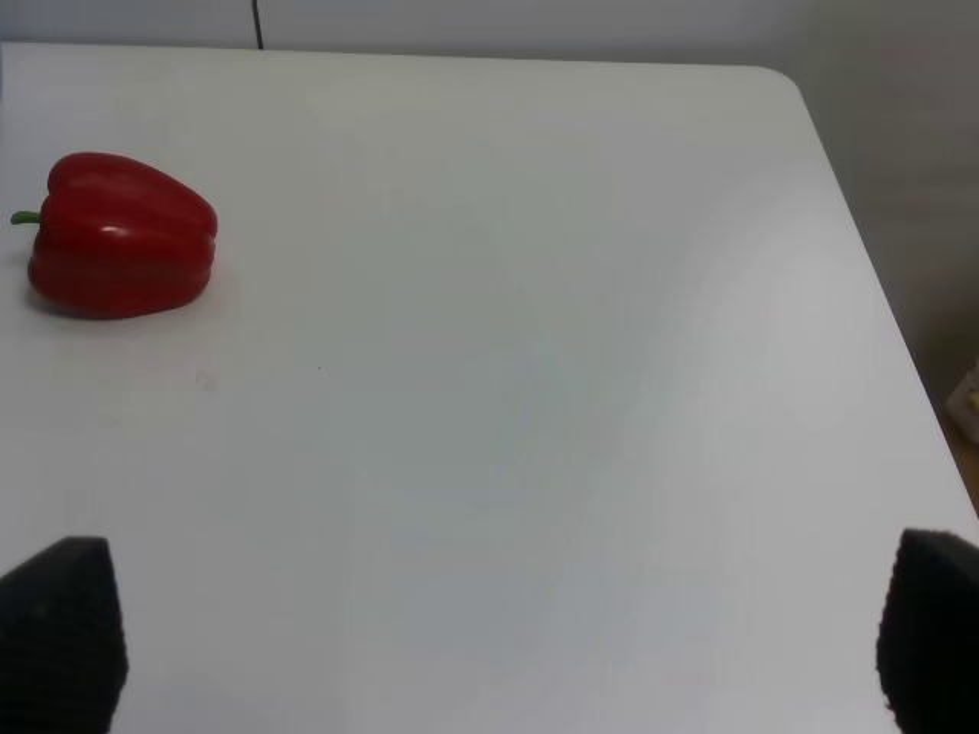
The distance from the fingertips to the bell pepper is 39.3 cm.
